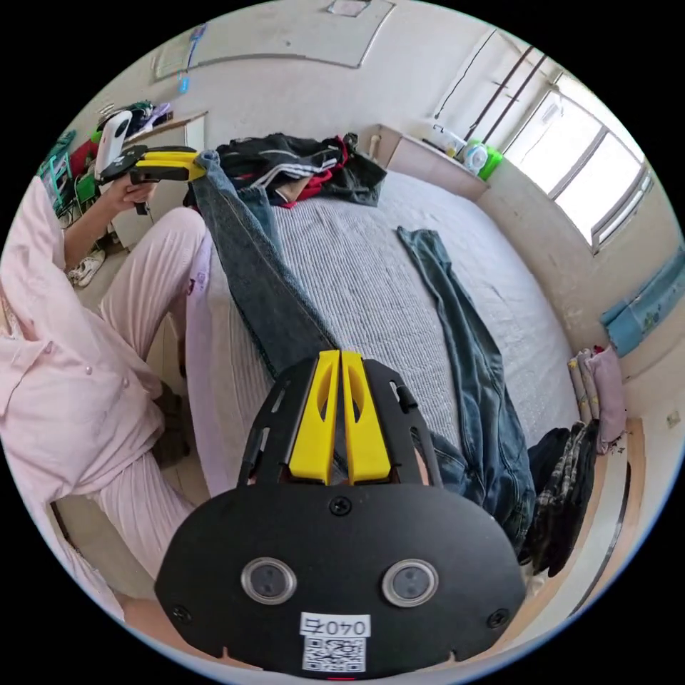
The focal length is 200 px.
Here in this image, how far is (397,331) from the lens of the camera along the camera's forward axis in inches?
17.79

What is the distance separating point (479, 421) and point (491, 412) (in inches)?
3.14

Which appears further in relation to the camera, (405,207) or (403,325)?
(405,207)

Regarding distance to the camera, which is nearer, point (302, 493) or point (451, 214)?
point (302, 493)

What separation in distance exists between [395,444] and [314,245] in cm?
53.9

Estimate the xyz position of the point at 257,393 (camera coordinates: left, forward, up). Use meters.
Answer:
(0.146, 0.315, -0.074)

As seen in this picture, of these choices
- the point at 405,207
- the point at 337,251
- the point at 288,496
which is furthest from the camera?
the point at 405,207

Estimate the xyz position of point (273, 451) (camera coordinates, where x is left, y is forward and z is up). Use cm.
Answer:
(2.5, 6.3, -3.6)

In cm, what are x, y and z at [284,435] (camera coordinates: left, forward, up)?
(2.2, 6.9, -3.2)

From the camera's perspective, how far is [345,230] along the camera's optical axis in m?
0.565

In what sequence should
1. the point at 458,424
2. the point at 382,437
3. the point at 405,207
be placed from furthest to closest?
the point at 405,207 → the point at 458,424 → the point at 382,437

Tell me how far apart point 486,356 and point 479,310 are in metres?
0.198

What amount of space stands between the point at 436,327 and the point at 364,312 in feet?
0.680

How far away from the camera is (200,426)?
0.897 feet

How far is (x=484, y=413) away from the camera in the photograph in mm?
448

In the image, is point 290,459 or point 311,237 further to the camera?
point 311,237

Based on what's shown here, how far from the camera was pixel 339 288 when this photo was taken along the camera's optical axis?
0.456 m

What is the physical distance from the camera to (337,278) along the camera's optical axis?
1.535 feet

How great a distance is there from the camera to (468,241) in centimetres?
89.1

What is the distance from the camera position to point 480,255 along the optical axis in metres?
0.870

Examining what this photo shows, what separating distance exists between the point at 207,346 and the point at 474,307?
0.747m

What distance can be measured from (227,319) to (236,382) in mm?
125

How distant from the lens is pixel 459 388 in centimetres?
43.6
